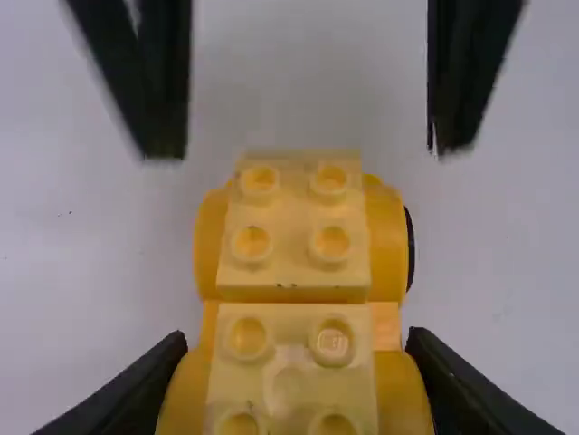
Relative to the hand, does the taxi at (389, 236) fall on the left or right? Right, I think.
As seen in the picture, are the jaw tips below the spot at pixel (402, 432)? No.
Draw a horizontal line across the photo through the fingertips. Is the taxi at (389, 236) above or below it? In the photo, the taxi at (389, 236) is above the fingertips.
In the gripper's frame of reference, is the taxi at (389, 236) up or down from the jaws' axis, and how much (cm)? Move 3.1 centimetres up.
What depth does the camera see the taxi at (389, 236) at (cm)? 8.6 centimetres.
